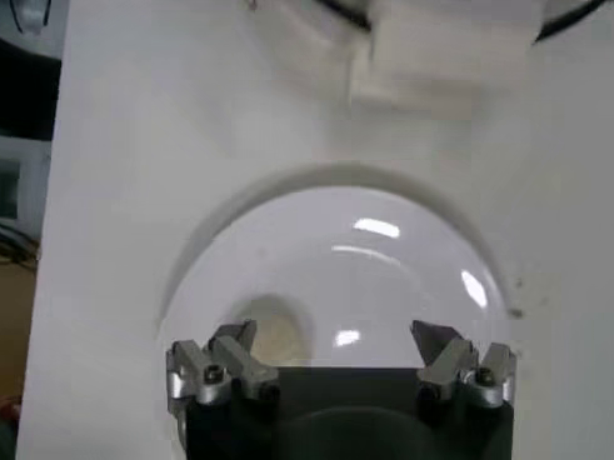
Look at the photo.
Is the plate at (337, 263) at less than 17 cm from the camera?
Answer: No
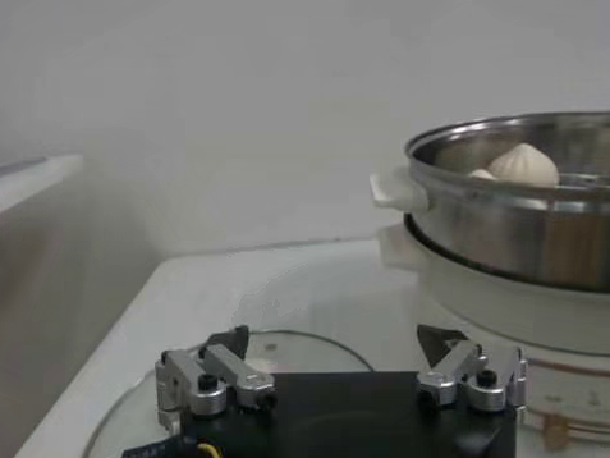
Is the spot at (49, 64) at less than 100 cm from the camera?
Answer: Yes
